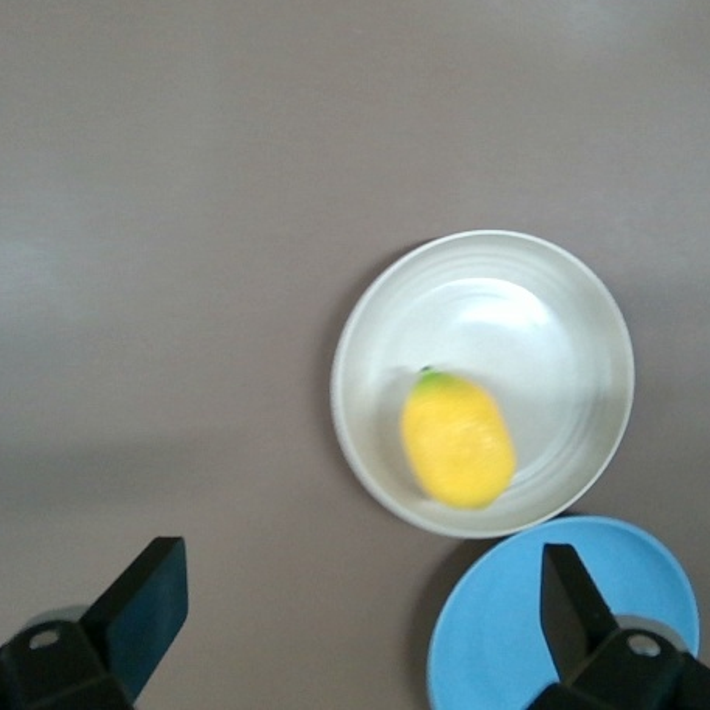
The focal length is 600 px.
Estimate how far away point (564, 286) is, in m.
0.394
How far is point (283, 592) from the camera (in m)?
0.399
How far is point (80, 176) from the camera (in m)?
0.354
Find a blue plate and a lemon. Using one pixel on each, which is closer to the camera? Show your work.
Blue plate: pixel (488, 654), depth ~ 42.2 cm
Lemon: pixel (454, 434), depth ~ 34.8 cm
Compare the depths: 34.8 < 42.2
Answer: lemon
